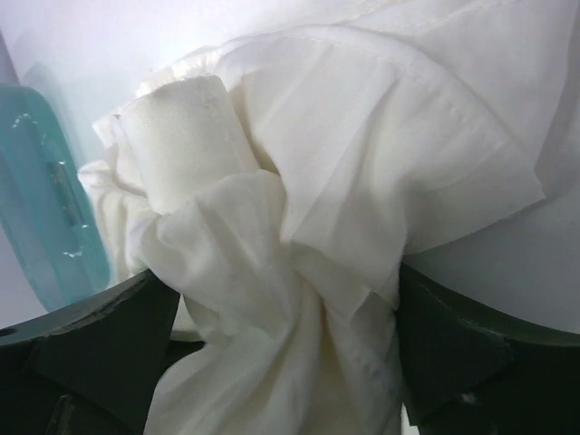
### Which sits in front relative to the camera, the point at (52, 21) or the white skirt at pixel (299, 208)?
The white skirt at pixel (299, 208)

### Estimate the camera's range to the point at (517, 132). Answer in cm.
About 9 centimetres

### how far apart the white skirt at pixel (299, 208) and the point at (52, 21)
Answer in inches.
About 14 inches

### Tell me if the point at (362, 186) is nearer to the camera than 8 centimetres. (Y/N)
N

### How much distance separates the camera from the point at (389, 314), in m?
About 0.12 metres

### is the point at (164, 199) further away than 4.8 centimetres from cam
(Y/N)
Y

